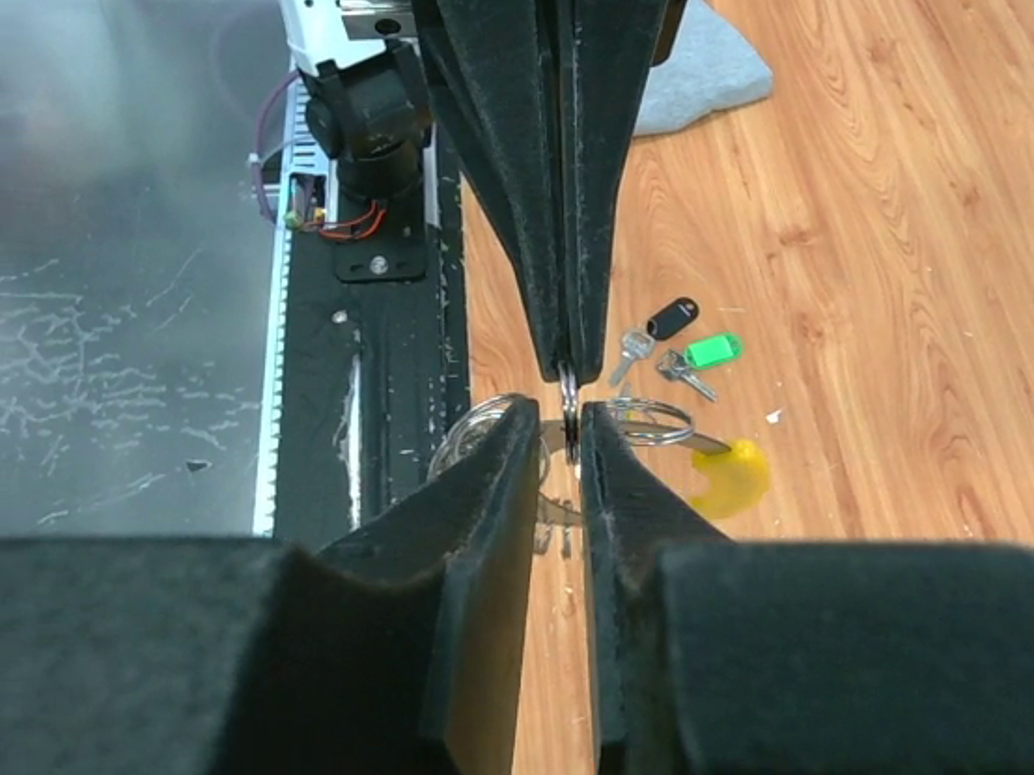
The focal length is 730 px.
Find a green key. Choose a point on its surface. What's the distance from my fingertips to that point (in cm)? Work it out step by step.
Where the fingertips would meet: at (558, 420), depth ≈ 14.9 cm
Green key: at (721, 348), depth ≈ 56.9 cm
Forward = object depth − fingertip depth = 56.9 − 14.9 = 42.0 cm
Right of the fingertips ≈ 10.9 cm
Down from the fingertips ≈ -0.1 cm
Distance = √(forward² + right² + down²) = √(42.0² + 10.9² + (-0.1)²) = 43.4 cm
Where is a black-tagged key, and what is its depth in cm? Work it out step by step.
Location: (680, 310)
Edges: (649, 335), (695, 302)
Apparent span = √((695 − 649)² + (335 − 302)²) = 57 px
Actual span ≈ 4.7 cm
Distance from the camera = focal length × actual span ÷ apparent span = 730 × 4.7 ÷ 57 = 60.2 cm
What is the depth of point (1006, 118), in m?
0.717
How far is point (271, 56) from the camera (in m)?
0.669
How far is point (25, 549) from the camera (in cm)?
3.3
